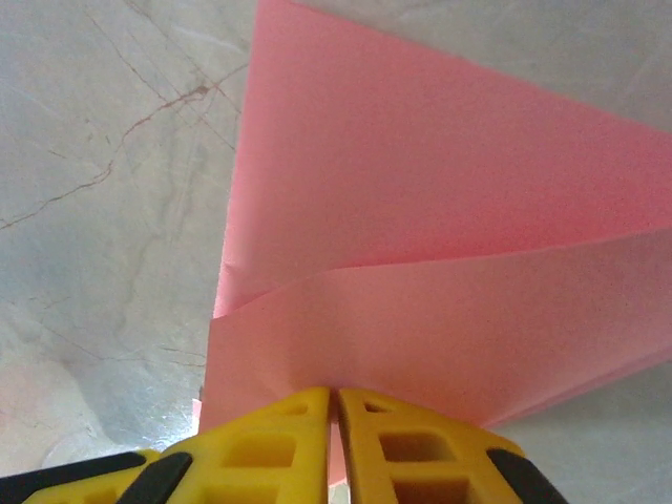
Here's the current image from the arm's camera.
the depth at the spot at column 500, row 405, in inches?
2.8 in, roughly.

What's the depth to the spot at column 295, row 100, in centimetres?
It's about 6.6 cm away.

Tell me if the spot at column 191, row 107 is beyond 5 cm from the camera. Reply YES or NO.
YES

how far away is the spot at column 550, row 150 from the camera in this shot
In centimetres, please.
5.3 cm, roughly.

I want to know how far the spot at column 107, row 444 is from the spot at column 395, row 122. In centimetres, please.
My estimate is 17.6 cm.

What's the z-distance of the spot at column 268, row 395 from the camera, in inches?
It's 3.8 in away.

